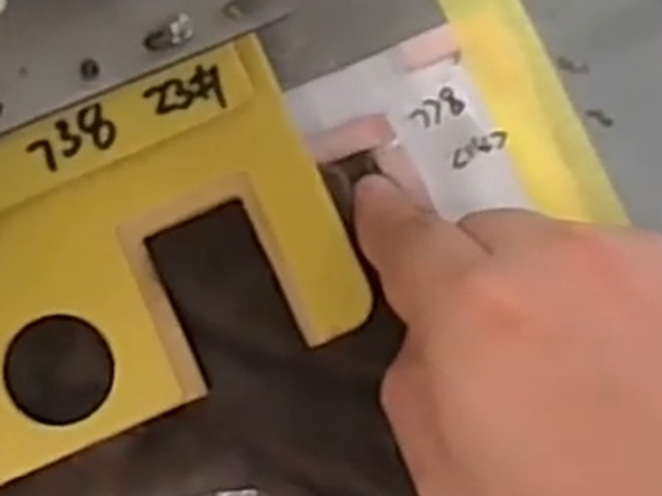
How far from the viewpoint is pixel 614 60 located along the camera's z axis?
0.353 metres

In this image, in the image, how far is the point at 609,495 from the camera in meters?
0.248

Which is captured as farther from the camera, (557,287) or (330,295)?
(330,295)

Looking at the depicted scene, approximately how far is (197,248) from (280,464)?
0.067 meters

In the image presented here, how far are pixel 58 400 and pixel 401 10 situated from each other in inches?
6.44

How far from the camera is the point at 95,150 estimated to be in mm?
309

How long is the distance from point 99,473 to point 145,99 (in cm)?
11.0

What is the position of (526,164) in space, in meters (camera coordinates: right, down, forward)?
(0.060, -0.026, 0.347)

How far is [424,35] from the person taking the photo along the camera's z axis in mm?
350

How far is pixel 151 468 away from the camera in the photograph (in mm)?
306

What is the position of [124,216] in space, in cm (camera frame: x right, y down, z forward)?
(-6.1, -0.9, 31.1)

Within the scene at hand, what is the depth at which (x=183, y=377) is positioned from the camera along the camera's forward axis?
0.307m

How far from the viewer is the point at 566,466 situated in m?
0.249

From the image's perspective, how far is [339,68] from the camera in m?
0.345

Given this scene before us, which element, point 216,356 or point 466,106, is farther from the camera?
point 466,106

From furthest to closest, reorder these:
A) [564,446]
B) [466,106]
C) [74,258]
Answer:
[466,106]
[74,258]
[564,446]

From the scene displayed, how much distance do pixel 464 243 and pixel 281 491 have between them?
9.0cm

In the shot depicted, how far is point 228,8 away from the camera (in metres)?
0.318

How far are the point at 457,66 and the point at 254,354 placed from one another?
4.48 inches

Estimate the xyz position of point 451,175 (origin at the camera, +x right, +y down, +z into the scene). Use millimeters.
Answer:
(36, -22, 343)

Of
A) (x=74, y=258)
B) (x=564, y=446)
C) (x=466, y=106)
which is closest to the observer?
(x=564, y=446)

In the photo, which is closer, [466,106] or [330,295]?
[330,295]
